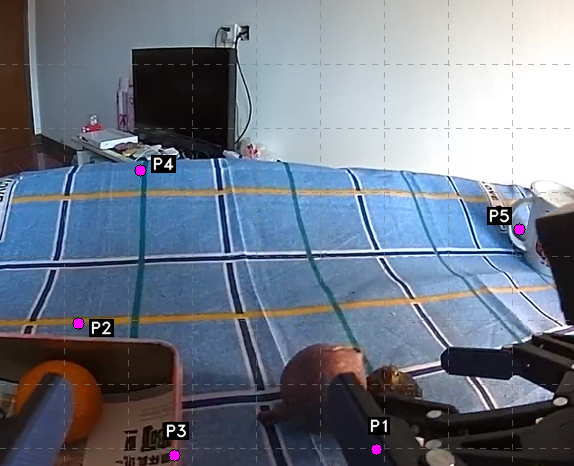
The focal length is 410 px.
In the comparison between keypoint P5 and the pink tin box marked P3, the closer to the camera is the pink tin box marked P3.
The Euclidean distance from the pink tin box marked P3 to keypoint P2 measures 16 centimetres.
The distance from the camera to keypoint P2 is 25 centimetres.
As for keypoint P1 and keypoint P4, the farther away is keypoint P4.
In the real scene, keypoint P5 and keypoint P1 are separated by 51 centimetres, point to point.
